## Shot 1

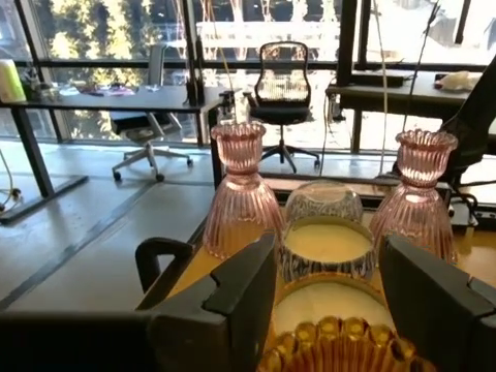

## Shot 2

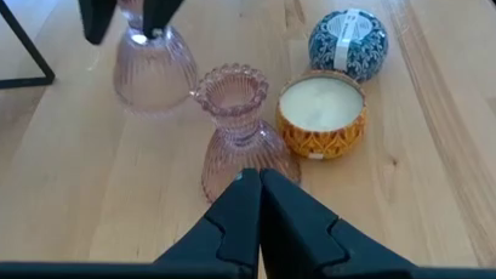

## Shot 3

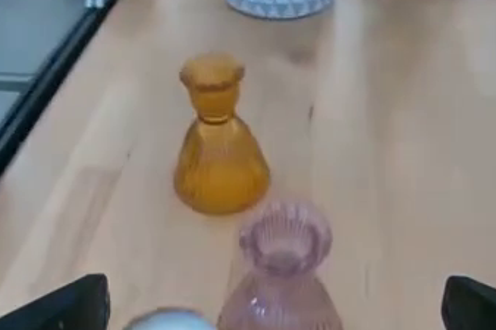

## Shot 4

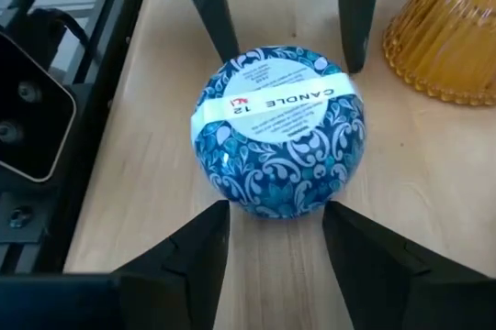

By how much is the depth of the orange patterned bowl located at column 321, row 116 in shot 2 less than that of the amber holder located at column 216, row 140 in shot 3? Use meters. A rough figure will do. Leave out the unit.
0.04
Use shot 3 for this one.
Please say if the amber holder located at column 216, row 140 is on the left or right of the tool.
left
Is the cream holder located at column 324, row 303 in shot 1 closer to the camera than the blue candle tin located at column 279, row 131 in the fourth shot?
no
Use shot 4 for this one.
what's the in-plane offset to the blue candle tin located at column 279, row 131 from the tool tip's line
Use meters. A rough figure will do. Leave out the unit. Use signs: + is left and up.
(0.00, 0.03)
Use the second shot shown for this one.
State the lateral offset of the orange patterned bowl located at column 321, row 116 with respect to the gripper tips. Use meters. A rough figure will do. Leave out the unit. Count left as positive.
-0.06
